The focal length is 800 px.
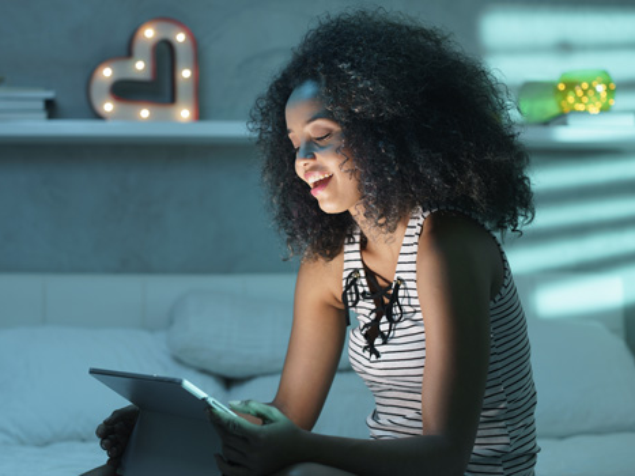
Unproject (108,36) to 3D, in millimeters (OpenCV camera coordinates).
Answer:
(-731, -706, 2779)

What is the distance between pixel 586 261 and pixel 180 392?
92.4 inches

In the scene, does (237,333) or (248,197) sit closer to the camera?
(237,333)

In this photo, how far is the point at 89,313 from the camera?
2.66 metres

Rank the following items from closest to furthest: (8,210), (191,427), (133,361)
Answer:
(191,427)
(133,361)
(8,210)

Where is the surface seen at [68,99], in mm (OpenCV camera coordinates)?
(-864, -479, 2756)

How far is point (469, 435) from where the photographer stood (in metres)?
1.12

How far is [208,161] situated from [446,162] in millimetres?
1632

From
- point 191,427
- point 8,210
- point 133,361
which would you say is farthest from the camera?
point 8,210

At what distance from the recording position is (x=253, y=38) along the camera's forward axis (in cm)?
287

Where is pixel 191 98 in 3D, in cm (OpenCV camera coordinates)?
(-43, -48, 272)

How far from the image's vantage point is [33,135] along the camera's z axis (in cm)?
259

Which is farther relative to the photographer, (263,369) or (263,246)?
(263,246)

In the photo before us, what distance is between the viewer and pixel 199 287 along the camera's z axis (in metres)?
2.71

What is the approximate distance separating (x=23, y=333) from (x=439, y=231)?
155cm

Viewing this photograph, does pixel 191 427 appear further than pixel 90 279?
No

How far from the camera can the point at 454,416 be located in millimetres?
1110

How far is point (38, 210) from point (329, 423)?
1303 millimetres

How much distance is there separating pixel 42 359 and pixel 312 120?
1310mm

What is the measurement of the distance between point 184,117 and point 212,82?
0.21 m

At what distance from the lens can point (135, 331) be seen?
2.49 meters

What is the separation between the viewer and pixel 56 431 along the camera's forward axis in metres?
2.16

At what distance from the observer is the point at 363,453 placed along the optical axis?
1.06m
